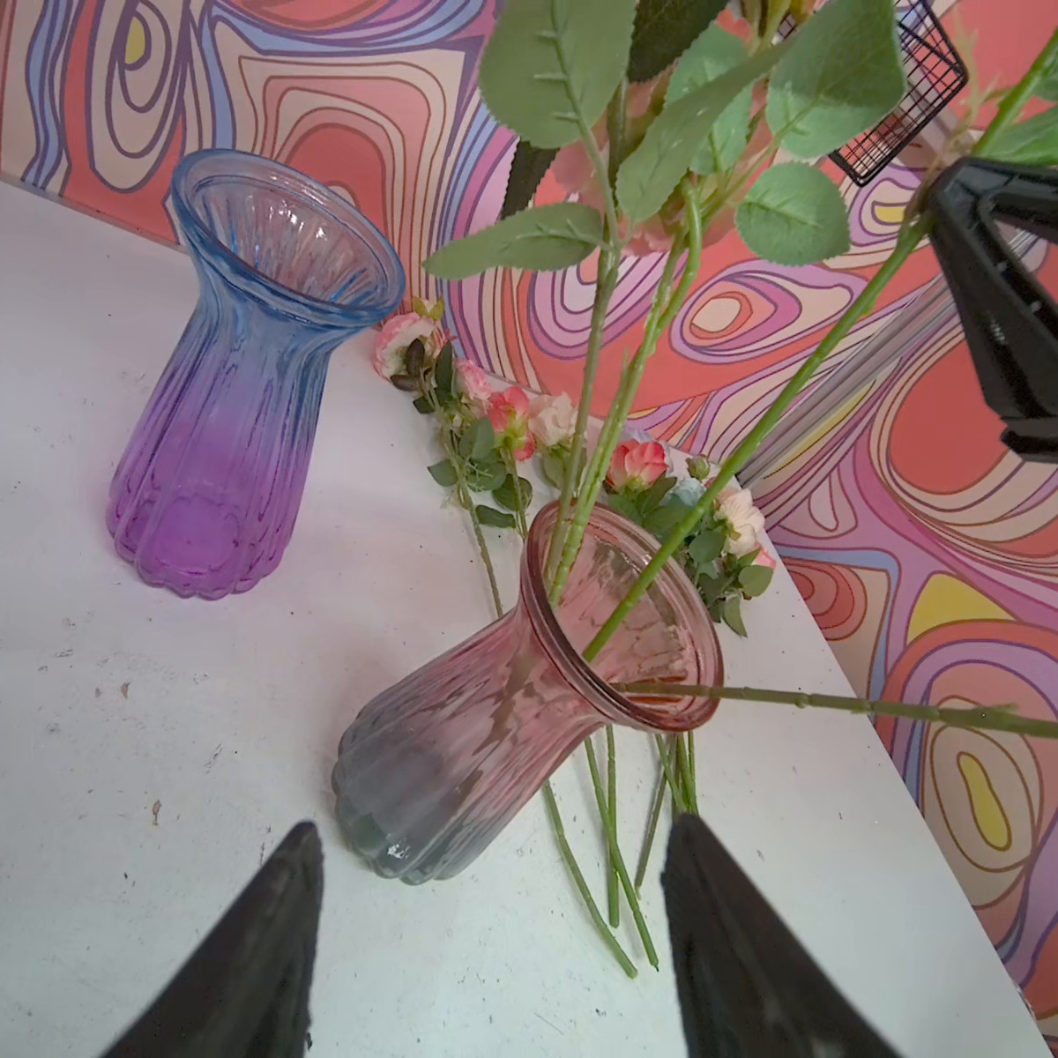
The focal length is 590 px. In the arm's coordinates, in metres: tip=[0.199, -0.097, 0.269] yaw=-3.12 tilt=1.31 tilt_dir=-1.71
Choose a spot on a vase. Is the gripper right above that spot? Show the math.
Vase: pixel (270, 317)
Where the gripper would land: (152, 1055)
Offset right in the picture ≈ -0.068 m, ignoring height (the point only appears right of the landing spot because of the viewpoint)
Offset up in the picture ≈ 0.194 m
Picture right, in the arm's axes = (cos(yaw), sin(yaw)) = (cos(-3.12), sin(-3.12)) = (-1.000, -0.022)
Picture up, in the arm's axes = (-sin(yaw), cos(yaw)) = (0.022, -1.000)
Move = offset right × picture right + offset up × picture up = -0.068 × (-1.000, -0.022) + 0.194 × (0.022, -1.000) = (0.072, -0.193) m
Goal = tip + move = (0.199, -0.097) + (0.072, -0.193) = (0.271, -0.290) m
Distance to move = √(0.072² + (-0.193)²) = 0.206 m
Lined up (within 0.02 m)? 0.206 ≥ 0.02, so no
